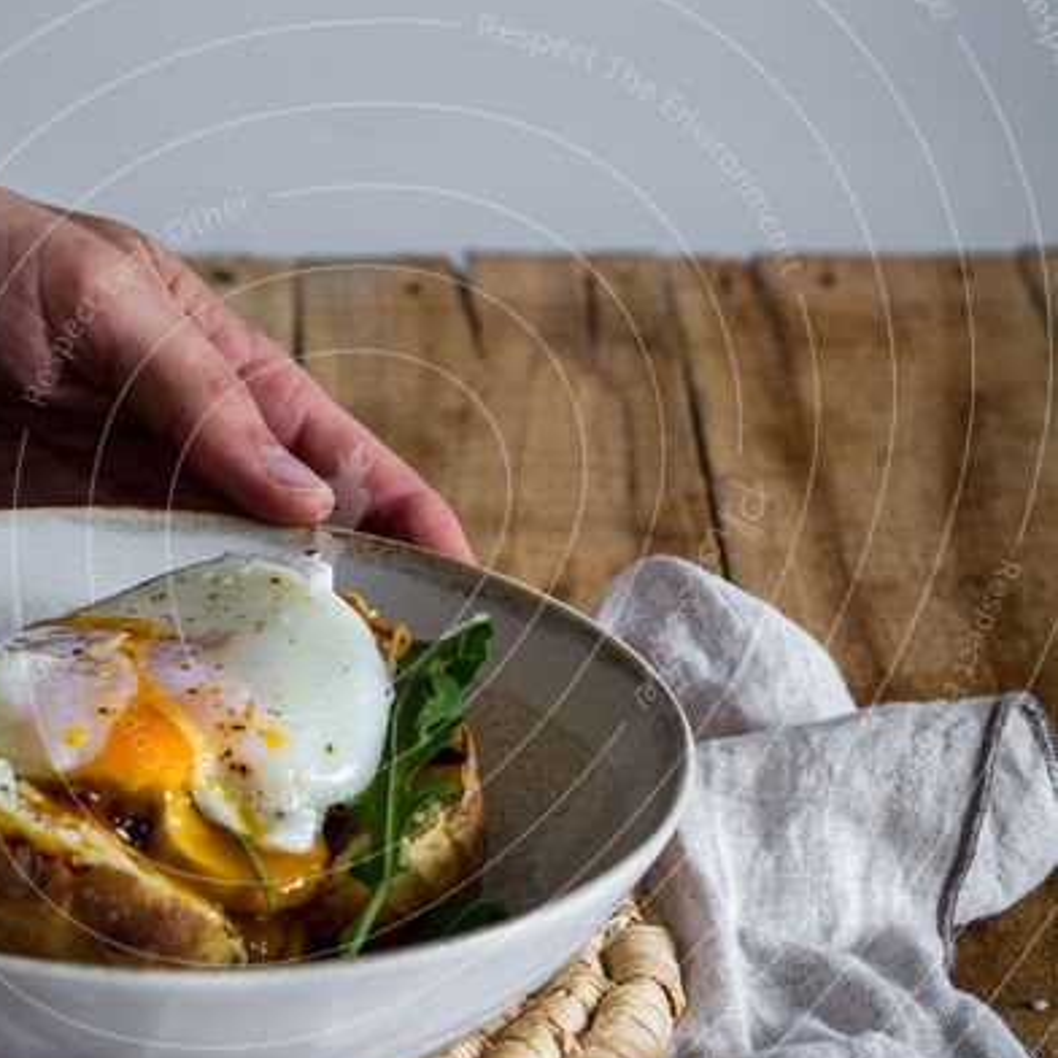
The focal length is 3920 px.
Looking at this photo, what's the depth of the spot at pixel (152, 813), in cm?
Roughly 73.5 cm.
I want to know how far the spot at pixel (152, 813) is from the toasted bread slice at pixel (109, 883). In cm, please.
I'd say 2.3 cm.
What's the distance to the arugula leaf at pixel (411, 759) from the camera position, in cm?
About 76.8 cm.
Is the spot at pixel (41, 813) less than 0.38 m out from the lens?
no
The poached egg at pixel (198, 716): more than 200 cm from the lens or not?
no
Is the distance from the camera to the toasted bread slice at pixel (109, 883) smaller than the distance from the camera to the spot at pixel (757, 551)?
yes
